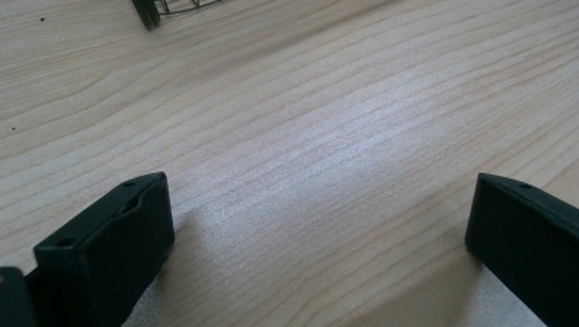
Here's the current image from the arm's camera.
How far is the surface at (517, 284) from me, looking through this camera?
Approx. 2.9 inches

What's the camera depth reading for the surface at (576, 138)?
Approx. 4.6 inches

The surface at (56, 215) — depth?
Approx. 4.0 inches

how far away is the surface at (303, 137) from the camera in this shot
Approx. 4.6 inches

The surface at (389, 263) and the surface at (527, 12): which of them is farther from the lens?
The surface at (527, 12)

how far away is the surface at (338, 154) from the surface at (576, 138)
Approx. 3.5 inches

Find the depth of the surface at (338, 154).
Approx. 4.5 inches

